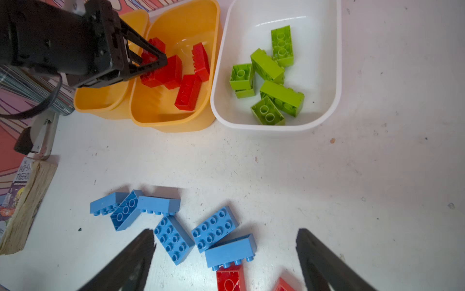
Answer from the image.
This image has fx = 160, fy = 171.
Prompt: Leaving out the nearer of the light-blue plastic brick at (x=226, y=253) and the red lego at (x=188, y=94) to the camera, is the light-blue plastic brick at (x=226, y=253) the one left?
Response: No

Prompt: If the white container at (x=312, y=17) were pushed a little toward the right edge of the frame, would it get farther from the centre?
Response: Yes

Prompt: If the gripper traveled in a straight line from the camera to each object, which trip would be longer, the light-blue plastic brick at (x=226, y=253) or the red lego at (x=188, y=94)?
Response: The red lego

